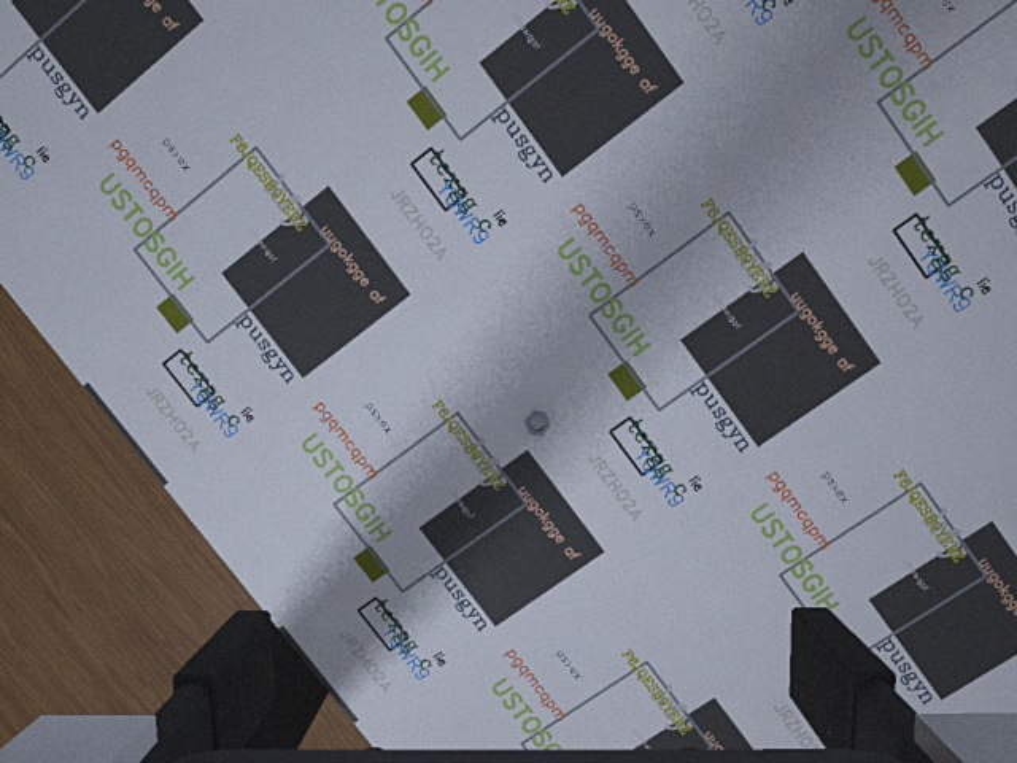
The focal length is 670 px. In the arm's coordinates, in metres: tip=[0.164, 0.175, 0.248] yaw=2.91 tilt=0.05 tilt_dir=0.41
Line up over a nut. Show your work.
Nut: pixel (537, 415)
Where the gripper would land: (542, 416)
Offset right in the picture ≈ -0.002 m
Offset up in the picture ≈ 0.001 m
Picture right, in the arm's axes = (cos(yaw), sin(yaw)) = (cos(2.91), sin(2.91)) = (-0.973, 0.230)
Picture up, in the arm's axes = (-sin(yaw), cos(yaw)) = (-0.230, -0.973)
Move = offset right * picture right + offset up * picture up = -0.002 * (-0.973, 0.230) + 0.001 * (-0.230, -0.973) = (0.002, -0.001) m
New position = tip + move = (0.164, 0.175) + (0.002, -0.001) = (0.166, 0.174) m
Length of the move = sqrt(0.002^2 + (-0.001)^2) = 0.002 m
Lined up already (within 0.02 m)? 0.002 < 0.02, so yes
